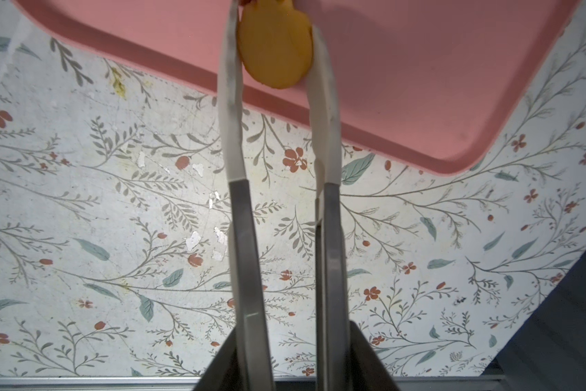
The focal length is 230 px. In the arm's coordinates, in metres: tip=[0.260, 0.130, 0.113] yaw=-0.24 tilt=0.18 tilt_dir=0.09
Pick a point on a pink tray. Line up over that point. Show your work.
Pink tray: at (436, 65)
Going straight down, the gripper lands at: (279, 215)
Error right in the picture ≈ 0.111 m
Error up in the picture ≈ 0.103 m
Picture right, in the arm's axes = (cos(yaw), sin(yaw)) = (cos(-0.24), sin(-0.24)) = (0.971, -0.238)
Picture up, in the arm's axes = (-sin(yaw), cos(yaw)) = (0.238, 0.971)
Move = error right · picture right + error up · picture up = 0.111 · (0.971, -0.238) + 0.103 · (0.238, 0.971) = (0.132, 0.074) m
Target = tip + move = (0.260, 0.130) + (0.132, 0.074) = (0.392, 0.204) m
Distance to move = √(0.132² + 0.074²) = 0.151 m
Already lined up (within 0.02 m)? 0.151 ≥ 0.02, so no
